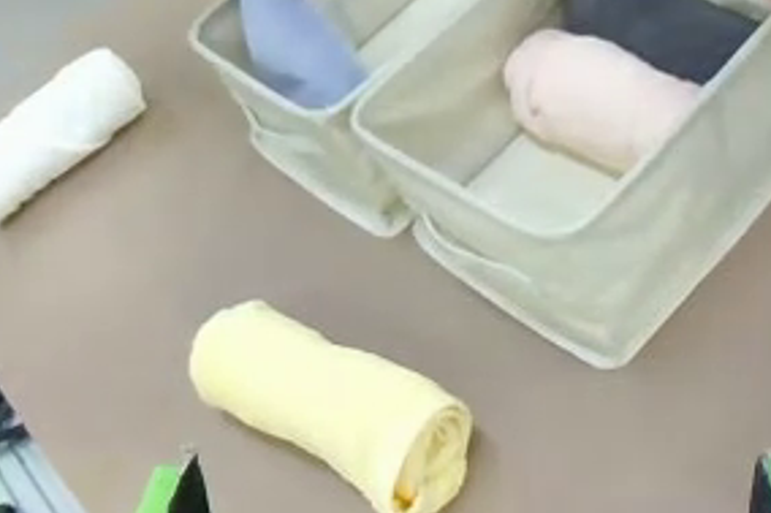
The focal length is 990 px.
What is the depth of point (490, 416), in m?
0.66
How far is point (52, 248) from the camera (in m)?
0.92
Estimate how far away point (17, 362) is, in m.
0.84
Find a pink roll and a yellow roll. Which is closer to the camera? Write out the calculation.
Pink roll: pixel (587, 99), depth ≈ 70.0 cm
Yellow roll: pixel (395, 435), depth ≈ 57.4 cm
Compare the depths: 57.4 < 70.0
Closer to the camera: yellow roll
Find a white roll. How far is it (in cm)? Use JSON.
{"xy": [93, 99], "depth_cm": 95.0}
